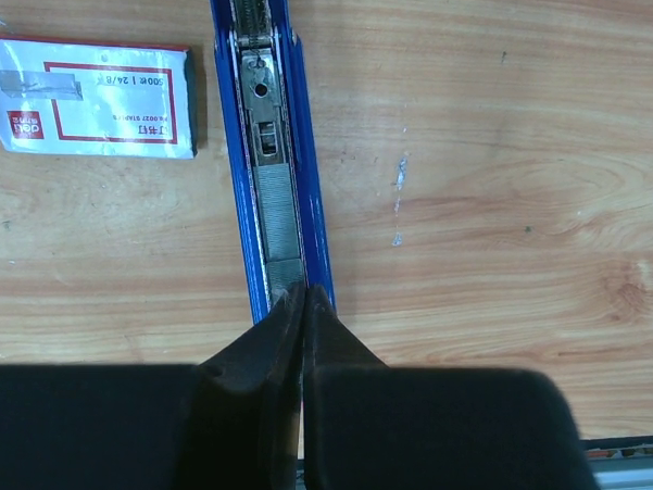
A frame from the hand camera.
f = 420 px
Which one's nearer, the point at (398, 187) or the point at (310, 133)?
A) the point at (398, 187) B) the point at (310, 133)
B) the point at (310, 133)
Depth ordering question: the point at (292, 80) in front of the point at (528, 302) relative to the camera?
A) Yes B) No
A) Yes
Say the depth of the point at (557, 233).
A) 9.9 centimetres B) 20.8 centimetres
B) 20.8 centimetres
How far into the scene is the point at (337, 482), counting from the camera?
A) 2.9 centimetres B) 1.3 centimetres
A) 2.9 centimetres
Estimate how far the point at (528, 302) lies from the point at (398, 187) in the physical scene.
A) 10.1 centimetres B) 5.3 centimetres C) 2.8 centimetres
A) 10.1 centimetres
